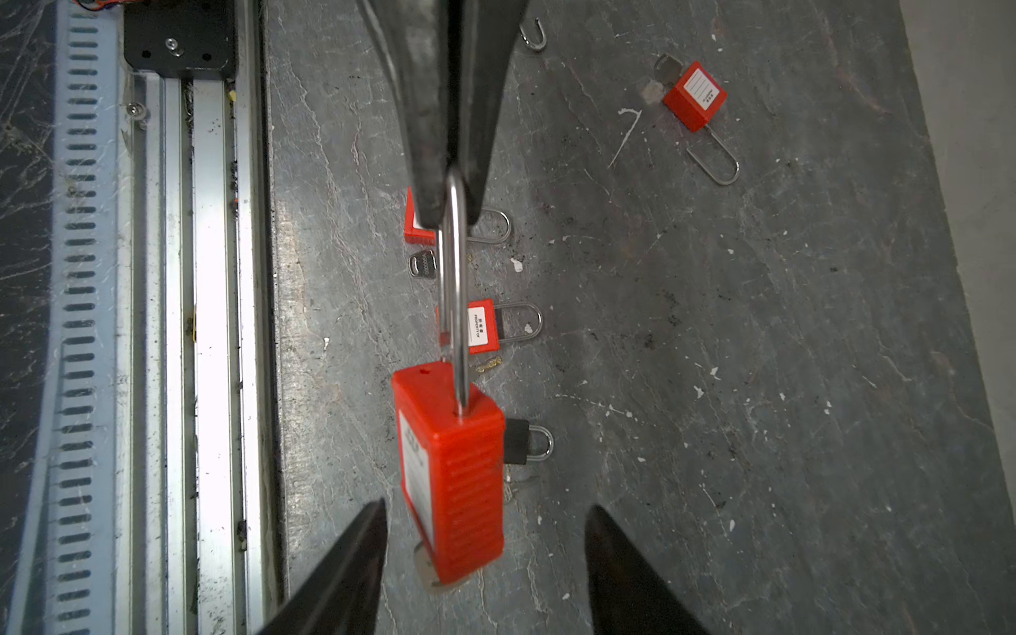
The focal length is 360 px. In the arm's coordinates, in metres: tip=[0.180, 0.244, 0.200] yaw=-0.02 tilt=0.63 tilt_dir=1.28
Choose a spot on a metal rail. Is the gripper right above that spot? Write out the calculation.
Metal rail: at (209, 329)
Spot straight below the gripper: (482, 521)
Offset right in the picture ≈ -0.164 m
Offset up in the picture ≈ 0.065 m
Picture right, in the arm's axes = (cos(yaw), sin(yaw)) = (cos(-0.02), sin(-0.02)) = (1.000, -0.020)
Picture up, in the arm's axes = (-sin(yaw), cos(yaw)) = (0.020, 1.000)
Move = offset right × picture right + offset up × picture up = -0.164 × (1.000, -0.020) + 0.065 × (0.020, 1.000) = (-0.163, 0.068) m
Target = tip + move = (0.180, 0.244) + (-0.163, 0.068) = (0.017, 0.312) m
Distance to move = √((-0.163)² + 0.068²) = 0.177 m
Lined up (within 0.02 m)? 0.177 ≥ 0.02, so no
